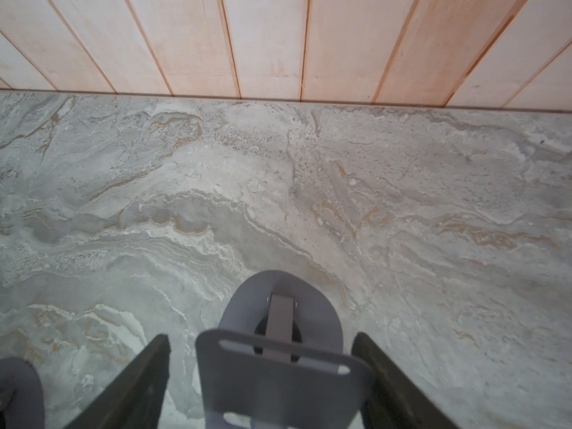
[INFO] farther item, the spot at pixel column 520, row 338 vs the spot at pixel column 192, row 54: spot at pixel column 192, row 54
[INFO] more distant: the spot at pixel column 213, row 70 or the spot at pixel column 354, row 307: spot at pixel column 213, row 70
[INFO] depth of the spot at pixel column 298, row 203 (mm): 195
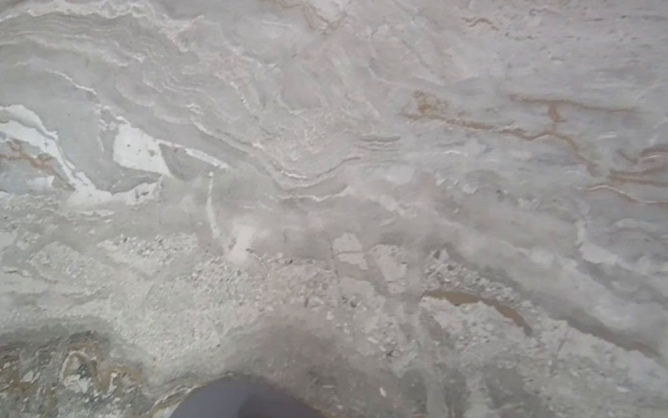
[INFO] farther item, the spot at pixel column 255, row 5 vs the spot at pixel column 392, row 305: spot at pixel column 255, row 5
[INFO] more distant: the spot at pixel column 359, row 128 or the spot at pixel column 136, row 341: spot at pixel column 359, row 128
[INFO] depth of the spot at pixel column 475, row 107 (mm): 220
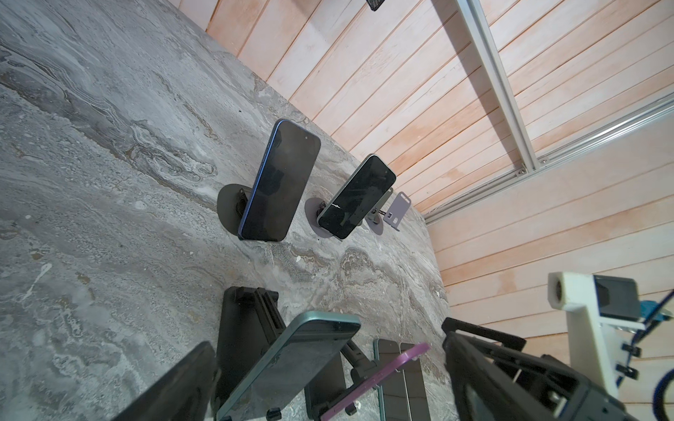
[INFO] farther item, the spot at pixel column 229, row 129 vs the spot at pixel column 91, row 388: spot at pixel column 229, row 129
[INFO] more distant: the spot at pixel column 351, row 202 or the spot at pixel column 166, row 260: spot at pixel column 351, row 202
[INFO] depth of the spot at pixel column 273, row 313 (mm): 260
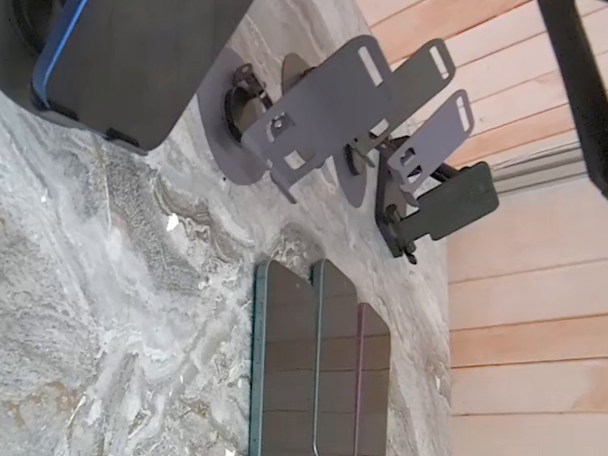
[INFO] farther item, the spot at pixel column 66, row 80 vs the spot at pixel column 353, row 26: spot at pixel column 353, row 26
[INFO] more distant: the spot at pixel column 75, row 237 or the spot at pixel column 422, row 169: spot at pixel column 422, row 169
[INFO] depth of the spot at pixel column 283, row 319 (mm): 368
